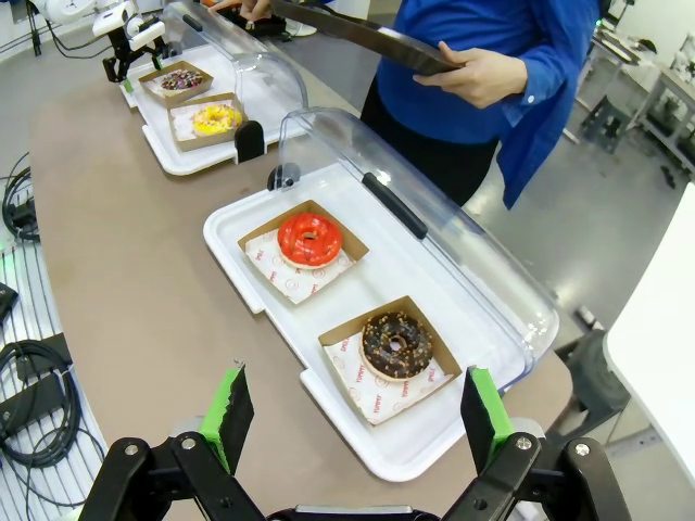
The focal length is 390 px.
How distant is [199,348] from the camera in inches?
18.59

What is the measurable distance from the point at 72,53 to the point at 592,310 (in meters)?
4.10

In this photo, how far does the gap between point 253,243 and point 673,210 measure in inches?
146.04

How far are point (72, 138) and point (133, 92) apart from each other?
0.583 feet

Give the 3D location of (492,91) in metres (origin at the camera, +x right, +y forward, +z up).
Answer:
(0.193, 0.462, 0.236)

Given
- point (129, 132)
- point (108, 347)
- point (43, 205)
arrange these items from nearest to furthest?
point (108, 347) < point (43, 205) < point (129, 132)

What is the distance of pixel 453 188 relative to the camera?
37.31 inches

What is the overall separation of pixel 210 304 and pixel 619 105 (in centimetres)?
480.7

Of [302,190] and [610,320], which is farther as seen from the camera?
[610,320]

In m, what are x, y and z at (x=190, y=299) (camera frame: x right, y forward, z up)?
(-0.216, 0.508, -0.041)

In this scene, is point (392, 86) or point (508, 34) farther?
point (392, 86)

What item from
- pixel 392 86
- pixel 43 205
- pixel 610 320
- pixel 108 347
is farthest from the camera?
pixel 610 320

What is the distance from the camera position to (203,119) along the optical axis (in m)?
0.68

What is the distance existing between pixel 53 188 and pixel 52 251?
0.513 feet

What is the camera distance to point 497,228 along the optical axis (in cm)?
201.1

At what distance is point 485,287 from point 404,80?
21.94 inches

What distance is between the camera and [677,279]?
2.412 feet

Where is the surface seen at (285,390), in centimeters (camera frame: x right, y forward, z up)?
(-7.7, 46.2, -14.8)

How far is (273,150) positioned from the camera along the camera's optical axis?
69.8 cm

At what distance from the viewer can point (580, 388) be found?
1.16 meters

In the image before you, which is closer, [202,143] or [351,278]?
[351,278]

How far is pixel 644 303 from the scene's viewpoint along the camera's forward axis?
26.51 inches

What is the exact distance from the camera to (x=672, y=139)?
3191 mm
